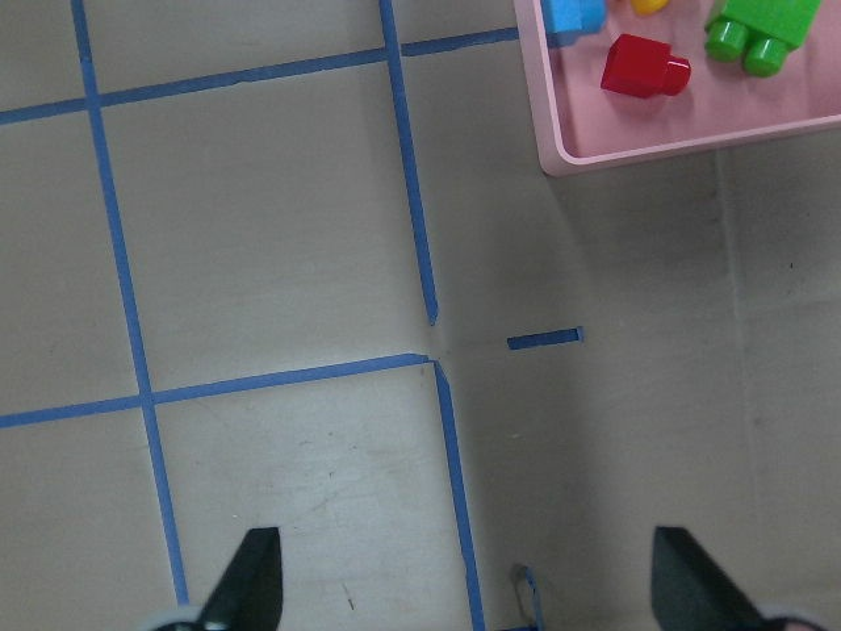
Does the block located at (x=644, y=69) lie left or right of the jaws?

right

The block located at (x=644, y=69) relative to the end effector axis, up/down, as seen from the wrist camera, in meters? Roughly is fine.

up by 0.20 metres

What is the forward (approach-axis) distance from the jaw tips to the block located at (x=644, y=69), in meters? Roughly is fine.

0.30 metres

